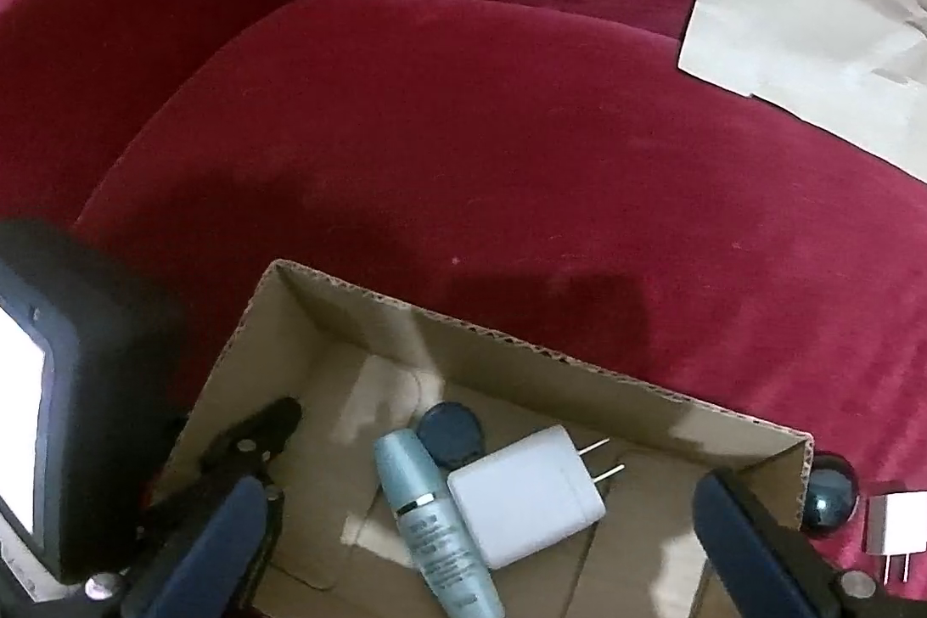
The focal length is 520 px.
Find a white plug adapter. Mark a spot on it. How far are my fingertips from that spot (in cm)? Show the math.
Where the fingertips would meet: at (488, 465), depth ≈ 12.9 cm
White plug adapter: at (532, 494), depth ≈ 18.9 cm
Forward = object depth - fingertip depth = 18.9 - 12.9 = 6.0 cm
Right of the fingertips ≈ 1.7 cm
Down from the fingertips ≈ 2.9 cm
Total distance = sqrt(forward^2 + right^2 + down^2) = sqrt(6.0^2 + 1.7^2 + 2.9^2) = 6.9 cm
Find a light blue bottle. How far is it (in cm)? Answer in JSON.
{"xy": [433, 528], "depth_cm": 18.8}
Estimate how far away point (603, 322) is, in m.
0.24
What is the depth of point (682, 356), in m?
0.23
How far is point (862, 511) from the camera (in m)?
0.19
